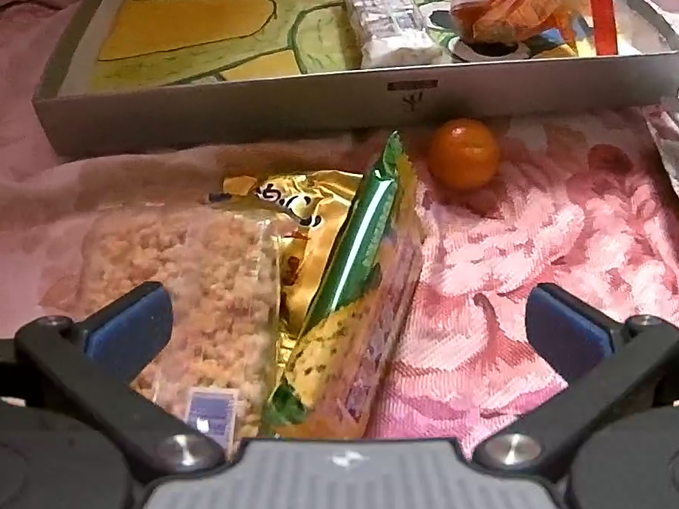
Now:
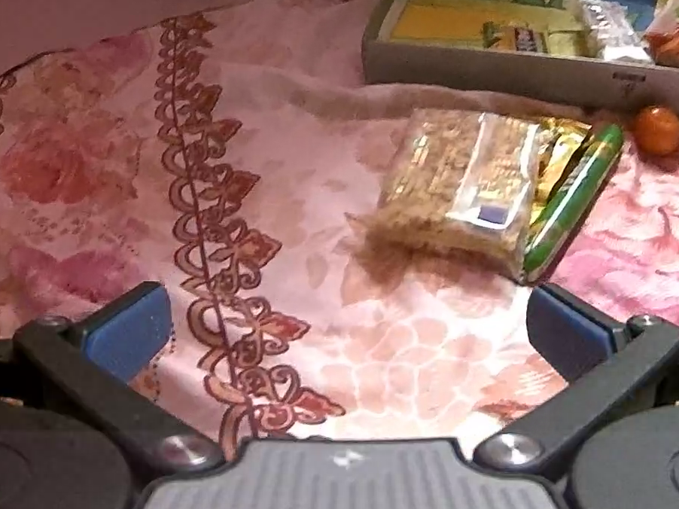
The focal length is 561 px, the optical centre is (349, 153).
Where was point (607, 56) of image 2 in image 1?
[377, 54]
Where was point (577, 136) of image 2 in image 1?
[342, 198]
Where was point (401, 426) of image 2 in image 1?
out of view
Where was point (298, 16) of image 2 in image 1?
out of view
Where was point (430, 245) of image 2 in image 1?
hidden
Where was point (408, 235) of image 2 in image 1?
hidden
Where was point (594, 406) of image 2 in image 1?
on the gripper
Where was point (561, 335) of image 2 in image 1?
on the gripper
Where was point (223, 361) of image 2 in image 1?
out of view
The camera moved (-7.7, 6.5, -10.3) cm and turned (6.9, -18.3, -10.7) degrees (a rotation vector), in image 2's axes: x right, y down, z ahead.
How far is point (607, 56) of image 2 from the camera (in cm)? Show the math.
In image 1: (377, 54)
Lens distortion: too large to triangulate
Depth ~ 36.6 cm
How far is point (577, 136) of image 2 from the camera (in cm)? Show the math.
In image 1: (342, 198)
Lens distortion: too large to triangulate
Depth ~ 33.3 cm
